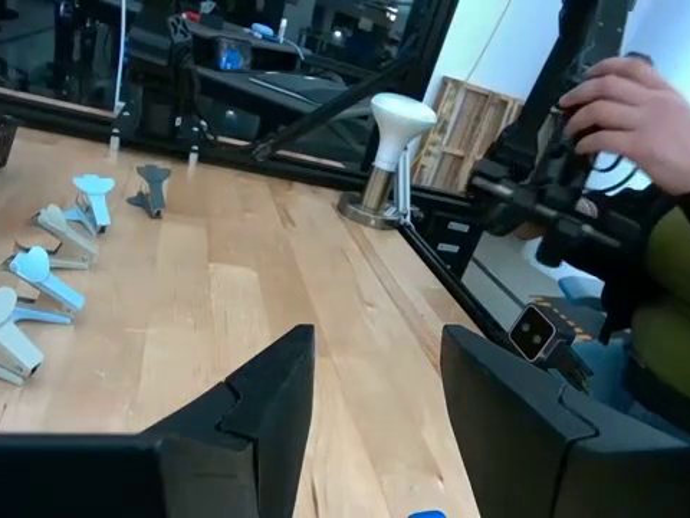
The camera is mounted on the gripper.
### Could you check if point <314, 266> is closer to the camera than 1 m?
Yes

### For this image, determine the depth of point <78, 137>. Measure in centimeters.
64.1 cm

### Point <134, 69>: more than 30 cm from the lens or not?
Yes

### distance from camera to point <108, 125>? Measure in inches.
26.4 in

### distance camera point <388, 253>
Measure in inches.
23.8 in

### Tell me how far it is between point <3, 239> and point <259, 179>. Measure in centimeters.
38.5 cm

